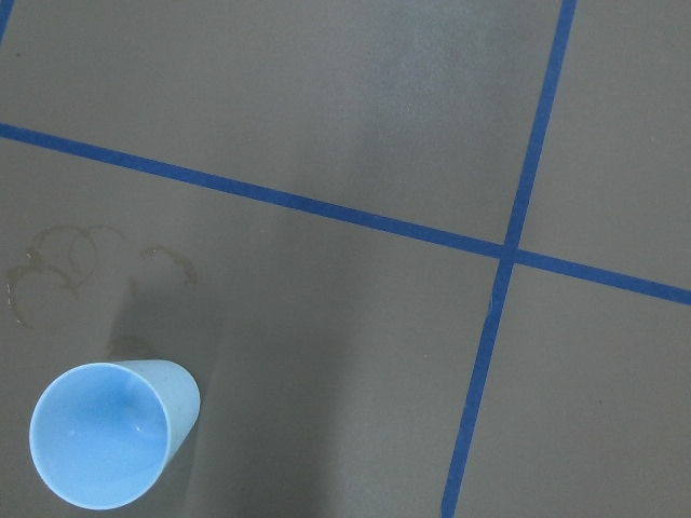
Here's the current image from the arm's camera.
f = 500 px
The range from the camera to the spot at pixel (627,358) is 34 cm.
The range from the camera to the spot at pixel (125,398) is 34 cm.
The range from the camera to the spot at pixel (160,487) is 34 cm.
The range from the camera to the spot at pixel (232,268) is 35 cm.
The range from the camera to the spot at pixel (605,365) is 34 cm.
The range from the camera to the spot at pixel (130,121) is 35 cm.
